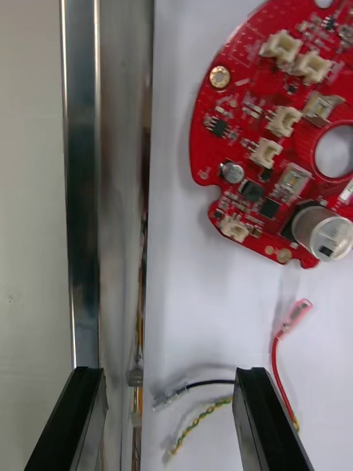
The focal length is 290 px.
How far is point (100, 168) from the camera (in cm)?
8.6
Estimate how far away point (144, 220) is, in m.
0.117
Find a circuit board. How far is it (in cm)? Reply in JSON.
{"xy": [259, 120], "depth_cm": 9.3}
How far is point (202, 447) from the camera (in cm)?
15.4
